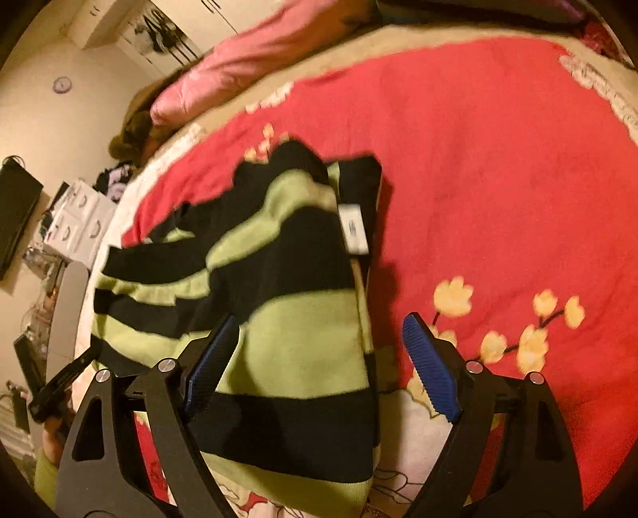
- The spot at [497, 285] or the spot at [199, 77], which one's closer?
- The spot at [497, 285]
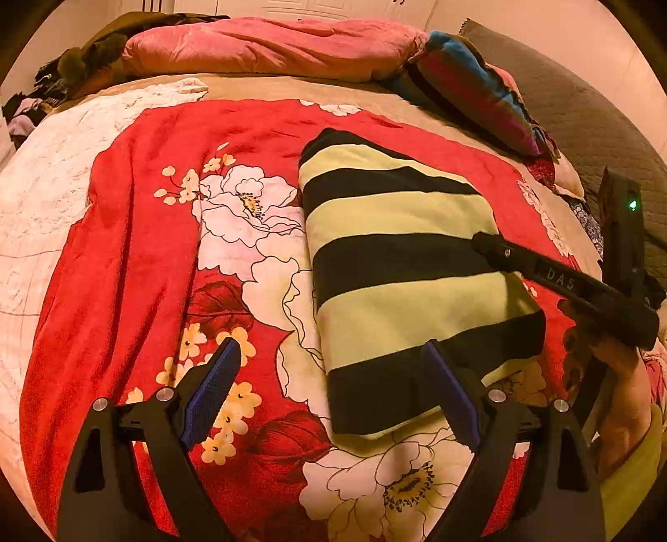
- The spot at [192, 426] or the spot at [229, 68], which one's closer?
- The spot at [192, 426]
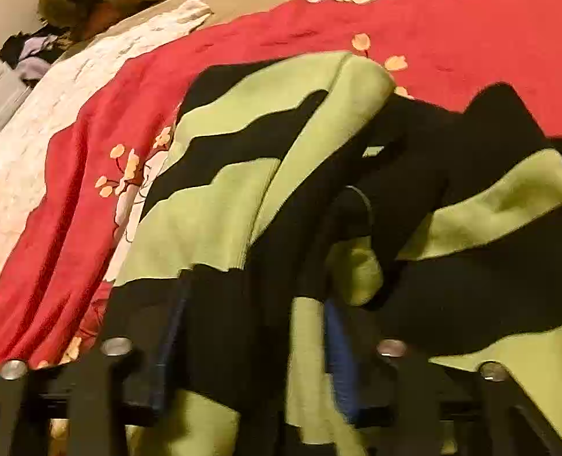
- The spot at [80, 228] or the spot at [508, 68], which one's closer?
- The spot at [508, 68]
